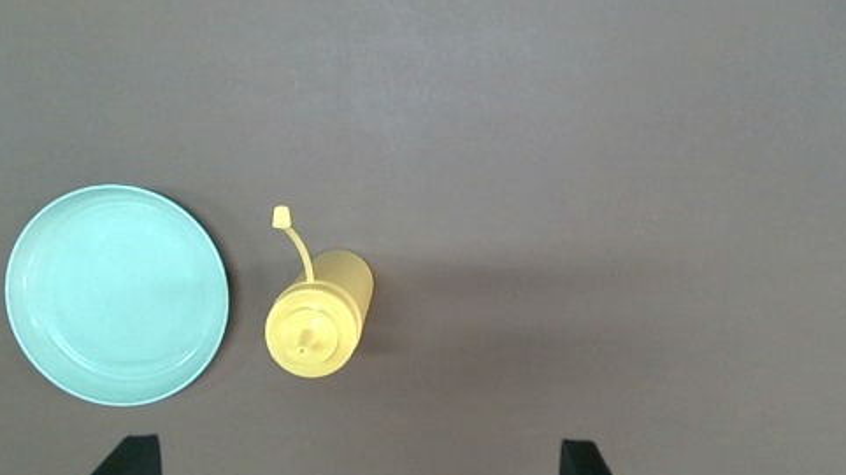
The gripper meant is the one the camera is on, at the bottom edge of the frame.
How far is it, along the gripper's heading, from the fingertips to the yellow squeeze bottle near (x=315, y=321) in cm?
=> 27.0 cm
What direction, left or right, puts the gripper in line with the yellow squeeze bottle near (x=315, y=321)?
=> Left
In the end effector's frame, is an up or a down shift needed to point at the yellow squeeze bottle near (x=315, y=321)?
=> Down
